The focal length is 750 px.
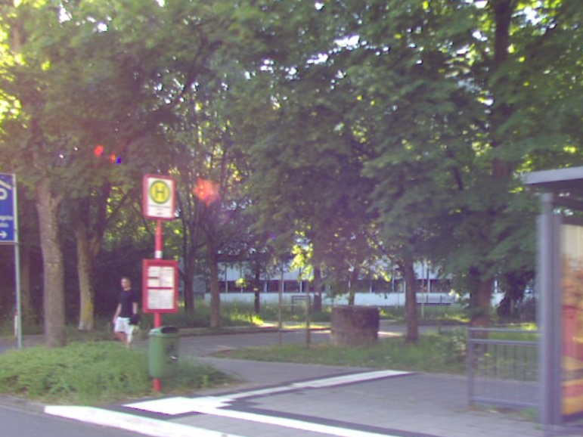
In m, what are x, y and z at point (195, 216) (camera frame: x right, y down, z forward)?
(-4.42, -0.04, 36.54)

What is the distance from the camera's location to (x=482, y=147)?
14.6 m

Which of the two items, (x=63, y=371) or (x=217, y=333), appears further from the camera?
(x=217, y=333)

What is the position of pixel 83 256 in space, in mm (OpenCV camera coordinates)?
(-6410, 1195, 24478)

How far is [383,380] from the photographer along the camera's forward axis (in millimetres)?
12100

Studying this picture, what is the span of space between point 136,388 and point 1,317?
22539 mm

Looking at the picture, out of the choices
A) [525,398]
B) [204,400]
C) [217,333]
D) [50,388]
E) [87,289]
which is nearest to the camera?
[525,398]

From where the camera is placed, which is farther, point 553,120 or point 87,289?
point 87,289

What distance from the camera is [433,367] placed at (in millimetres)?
13614

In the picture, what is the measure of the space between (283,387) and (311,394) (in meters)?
0.98

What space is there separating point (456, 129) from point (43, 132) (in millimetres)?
7925

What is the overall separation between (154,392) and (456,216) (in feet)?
22.8

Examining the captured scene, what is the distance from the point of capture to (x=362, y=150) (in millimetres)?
15548

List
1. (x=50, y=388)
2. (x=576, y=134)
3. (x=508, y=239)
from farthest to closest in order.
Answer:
(x=576, y=134), (x=508, y=239), (x=50, y=388)

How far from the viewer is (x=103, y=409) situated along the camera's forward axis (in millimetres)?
10104

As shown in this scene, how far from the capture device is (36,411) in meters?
10.9

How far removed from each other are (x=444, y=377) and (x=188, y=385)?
4.16m

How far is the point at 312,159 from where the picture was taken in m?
13.3

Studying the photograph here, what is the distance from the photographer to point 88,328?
80.2 ft

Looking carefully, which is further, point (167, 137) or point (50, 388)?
point (167, 137)

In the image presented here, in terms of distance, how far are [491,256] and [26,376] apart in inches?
316

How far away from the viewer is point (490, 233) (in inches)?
521

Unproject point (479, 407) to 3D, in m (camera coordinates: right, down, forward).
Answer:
(2.29, 2.23, 8.87)
